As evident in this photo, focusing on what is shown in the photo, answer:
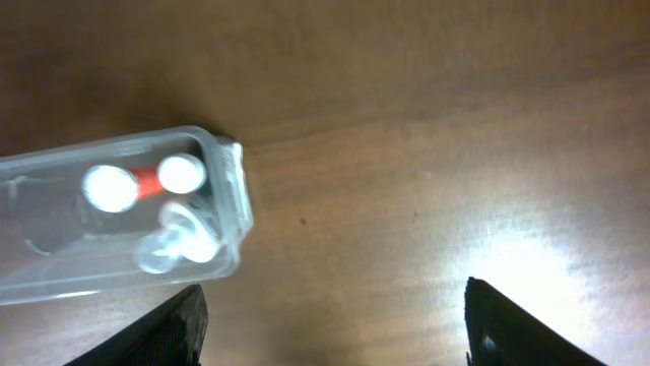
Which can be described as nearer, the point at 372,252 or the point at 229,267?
the point at 229,267

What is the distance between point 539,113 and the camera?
34.2 centimetres

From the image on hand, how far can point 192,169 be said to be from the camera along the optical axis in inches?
10.18

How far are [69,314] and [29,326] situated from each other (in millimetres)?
60

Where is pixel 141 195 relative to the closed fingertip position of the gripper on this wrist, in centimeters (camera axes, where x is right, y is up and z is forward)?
(-14.2, 2.4, 16.3)

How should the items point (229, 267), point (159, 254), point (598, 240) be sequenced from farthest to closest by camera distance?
point (598, 240)
point (229, 267)
point (159, 254)

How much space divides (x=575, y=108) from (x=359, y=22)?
24.1cm

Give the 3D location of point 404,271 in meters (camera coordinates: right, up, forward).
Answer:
(0.096, -0.104, 0.381)

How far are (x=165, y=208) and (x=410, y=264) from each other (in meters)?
0.266

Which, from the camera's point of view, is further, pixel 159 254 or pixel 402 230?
pixel 402 230

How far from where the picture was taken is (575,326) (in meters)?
0.378

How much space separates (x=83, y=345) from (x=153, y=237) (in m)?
0.309

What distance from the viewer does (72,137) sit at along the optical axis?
0.382 metres

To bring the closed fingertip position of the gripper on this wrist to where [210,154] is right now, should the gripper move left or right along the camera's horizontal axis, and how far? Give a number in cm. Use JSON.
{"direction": "left", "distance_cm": 9.2}

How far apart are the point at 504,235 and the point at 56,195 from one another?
527mm

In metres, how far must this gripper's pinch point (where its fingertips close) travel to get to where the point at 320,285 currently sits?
0.309

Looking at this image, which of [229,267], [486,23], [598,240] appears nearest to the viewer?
[229,267]

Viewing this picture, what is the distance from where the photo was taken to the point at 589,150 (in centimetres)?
34.4

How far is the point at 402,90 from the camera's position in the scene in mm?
348

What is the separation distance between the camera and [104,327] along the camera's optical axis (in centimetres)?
42.2

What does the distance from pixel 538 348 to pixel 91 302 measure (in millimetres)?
504

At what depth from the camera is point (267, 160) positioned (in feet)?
1.212

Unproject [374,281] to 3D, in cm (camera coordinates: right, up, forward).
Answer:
(6.1, -11.6, 38.5)

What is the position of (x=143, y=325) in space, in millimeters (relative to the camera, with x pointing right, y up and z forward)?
(-37, -30, 69)

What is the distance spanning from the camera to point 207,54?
0.355 meters

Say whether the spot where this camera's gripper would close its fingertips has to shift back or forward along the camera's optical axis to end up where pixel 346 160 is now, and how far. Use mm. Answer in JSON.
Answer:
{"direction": "forward", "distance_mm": 269}

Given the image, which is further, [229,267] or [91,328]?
[91,328]
